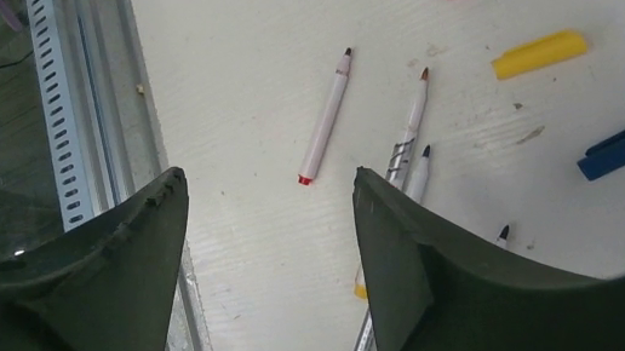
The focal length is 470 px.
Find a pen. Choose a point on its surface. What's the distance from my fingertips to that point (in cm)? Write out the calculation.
Where the fingertips would meet: at (271, 179), depth ≈ 14.9 cm
Pen: at (310, 167), depth ≈ 29.1 cm
Forward = object depth - fingertip depth = 29.1 - 14.9 = 14.2 cm
Right of the fingertips ≈ 2.3 cm
Down from the fingertips ≈ 1.0 cm
Straight-line distance = √(forward² + right² + down²) = √(14.2² + 2.3² + 1.0²) = 14.4 cm
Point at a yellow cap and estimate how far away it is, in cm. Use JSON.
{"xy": [562, 46], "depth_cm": 22.9}
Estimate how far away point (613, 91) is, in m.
0.225
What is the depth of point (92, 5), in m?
0.404
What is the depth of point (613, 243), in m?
0.222
